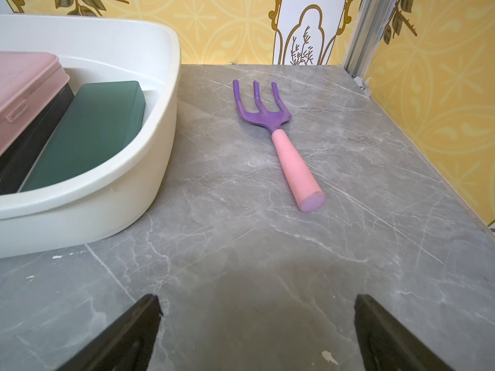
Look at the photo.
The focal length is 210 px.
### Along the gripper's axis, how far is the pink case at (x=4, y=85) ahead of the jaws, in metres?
0.151 metres

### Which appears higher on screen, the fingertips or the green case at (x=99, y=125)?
the green case at (x=99, y=125)

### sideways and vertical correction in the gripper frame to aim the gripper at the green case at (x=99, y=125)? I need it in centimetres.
16.0 centimetres to the left and 4.4 centimetres up

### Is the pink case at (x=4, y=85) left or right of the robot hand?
left

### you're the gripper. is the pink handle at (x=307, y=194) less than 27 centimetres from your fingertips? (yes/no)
yes

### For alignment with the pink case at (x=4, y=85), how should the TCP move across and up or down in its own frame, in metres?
0.235 metres to the left and 0.079 metres up

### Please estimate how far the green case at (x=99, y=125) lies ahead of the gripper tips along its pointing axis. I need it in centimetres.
15.6 centimetres

